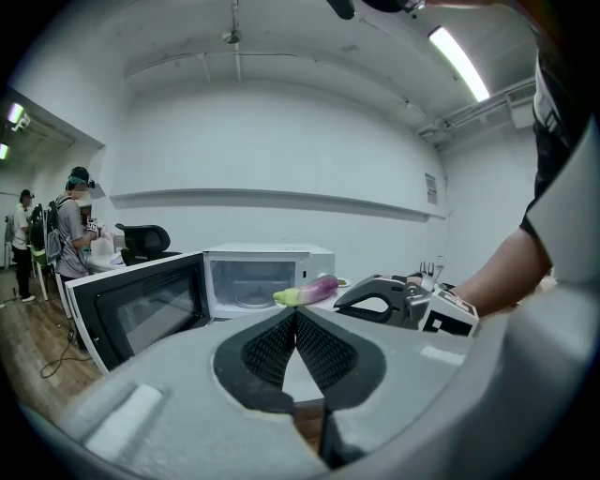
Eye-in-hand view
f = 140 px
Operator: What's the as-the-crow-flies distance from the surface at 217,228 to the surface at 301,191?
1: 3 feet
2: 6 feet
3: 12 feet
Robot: 1
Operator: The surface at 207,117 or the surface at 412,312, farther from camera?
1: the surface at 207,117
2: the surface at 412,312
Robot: 1
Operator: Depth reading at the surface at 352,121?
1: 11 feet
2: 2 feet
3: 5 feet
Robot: 3
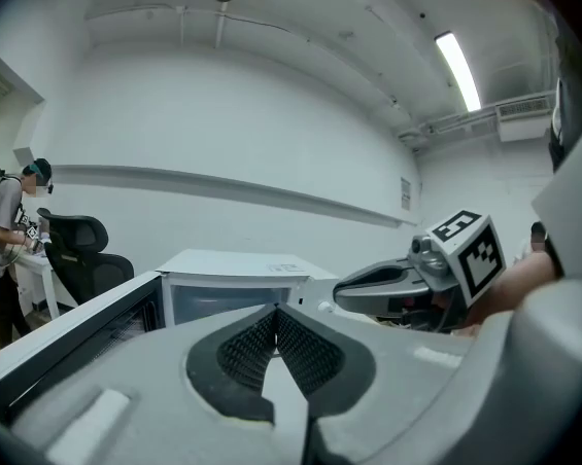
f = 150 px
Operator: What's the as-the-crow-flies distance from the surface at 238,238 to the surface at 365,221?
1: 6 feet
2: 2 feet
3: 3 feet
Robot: 1
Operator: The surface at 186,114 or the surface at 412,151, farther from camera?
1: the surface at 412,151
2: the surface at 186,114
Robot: 1
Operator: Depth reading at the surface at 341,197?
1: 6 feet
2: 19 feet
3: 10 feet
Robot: 1
